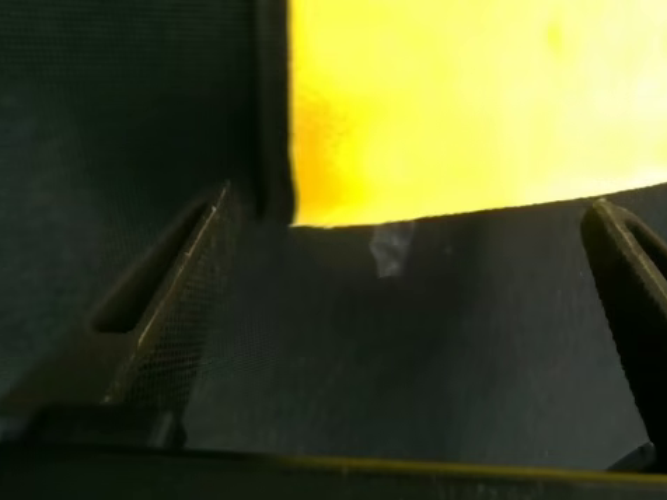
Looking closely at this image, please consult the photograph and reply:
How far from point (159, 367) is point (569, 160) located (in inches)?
6.85

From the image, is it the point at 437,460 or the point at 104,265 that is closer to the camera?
the point at 104,265

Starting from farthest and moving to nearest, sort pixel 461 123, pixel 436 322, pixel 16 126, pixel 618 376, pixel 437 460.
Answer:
pixel 618 376 → pixel 437 460 → pixel 436 322 → pixel 461 123 → pixel 16 126

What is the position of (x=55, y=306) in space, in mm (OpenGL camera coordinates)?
(-75, -15, -126)

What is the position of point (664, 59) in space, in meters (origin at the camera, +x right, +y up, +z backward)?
(0.149, 0.086, -0.193)

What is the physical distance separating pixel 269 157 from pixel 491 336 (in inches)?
5.45

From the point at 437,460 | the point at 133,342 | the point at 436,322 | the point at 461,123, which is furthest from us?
the point at 437,460

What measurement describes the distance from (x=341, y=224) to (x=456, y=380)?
0.109 m

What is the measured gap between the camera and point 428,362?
19.8 centimetres

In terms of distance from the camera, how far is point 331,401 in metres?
0.180

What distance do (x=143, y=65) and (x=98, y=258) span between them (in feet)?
0.173

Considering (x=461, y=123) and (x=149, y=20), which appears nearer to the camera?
(x=149, y=20)

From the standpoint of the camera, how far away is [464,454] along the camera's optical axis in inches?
9.06

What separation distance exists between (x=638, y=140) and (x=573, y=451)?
0.203 m

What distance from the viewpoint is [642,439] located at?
328 mm

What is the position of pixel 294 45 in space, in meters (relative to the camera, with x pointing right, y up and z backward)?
(-0.011, 0.058, -0.130)

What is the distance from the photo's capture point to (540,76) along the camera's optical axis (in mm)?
166

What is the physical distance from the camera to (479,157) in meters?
0.164

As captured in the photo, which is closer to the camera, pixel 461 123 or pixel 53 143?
pixel 53 143

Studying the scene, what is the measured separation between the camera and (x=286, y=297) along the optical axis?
15.8 cm

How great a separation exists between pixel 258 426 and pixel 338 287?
59mm

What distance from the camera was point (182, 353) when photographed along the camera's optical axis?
0.305ft

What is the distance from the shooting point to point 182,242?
10.4 cm
